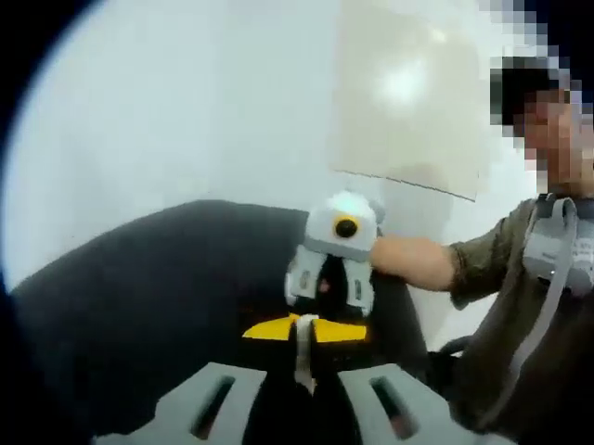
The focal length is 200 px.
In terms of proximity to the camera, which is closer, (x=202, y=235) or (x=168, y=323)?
(x=168, y=323)

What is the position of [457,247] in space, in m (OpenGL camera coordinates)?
(0.298, -0.038, -0.289)

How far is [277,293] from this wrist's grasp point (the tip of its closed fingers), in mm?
126

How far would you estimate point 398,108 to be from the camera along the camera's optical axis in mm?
505

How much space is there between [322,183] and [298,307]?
0.523 metres

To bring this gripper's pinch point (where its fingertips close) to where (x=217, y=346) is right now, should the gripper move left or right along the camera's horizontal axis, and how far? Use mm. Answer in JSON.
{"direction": "left", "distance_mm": 78}

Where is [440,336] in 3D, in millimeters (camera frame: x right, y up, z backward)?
(709, -559, -703)

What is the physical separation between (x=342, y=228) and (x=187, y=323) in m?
0.194

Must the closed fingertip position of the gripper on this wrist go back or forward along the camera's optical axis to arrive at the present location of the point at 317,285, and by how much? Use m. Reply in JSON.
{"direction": "forward", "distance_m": 0.066}

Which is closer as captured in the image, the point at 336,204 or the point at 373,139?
the point at 336,204

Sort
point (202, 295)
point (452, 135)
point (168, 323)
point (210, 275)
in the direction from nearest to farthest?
point (168, 323) < point (202, 295) < point (210, 275) < point (452, 135)

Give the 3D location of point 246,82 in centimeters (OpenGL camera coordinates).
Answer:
(-21.0, 54.8, -56.9)

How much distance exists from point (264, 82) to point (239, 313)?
2.389ft

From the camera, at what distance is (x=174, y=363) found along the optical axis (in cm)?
11.5

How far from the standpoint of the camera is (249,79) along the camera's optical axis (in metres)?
0.562

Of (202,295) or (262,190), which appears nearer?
(202,295)

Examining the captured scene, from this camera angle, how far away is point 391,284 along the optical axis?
27.6 centimetres

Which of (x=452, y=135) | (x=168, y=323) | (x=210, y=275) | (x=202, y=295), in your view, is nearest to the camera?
(x=168, y=323)

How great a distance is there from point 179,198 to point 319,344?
2.392ft

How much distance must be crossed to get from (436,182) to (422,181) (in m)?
0.058

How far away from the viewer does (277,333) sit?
3.47 inches

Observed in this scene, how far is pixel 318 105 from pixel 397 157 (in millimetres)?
312

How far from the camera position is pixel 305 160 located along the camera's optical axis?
63.0 centimetres

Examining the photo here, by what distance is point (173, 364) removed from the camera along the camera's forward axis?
11.4 centimetres

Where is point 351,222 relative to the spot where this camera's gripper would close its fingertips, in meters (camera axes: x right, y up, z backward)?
(0.050, 0.056, -0.063)

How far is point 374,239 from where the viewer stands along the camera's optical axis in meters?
0.203

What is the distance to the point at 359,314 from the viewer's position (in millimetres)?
171
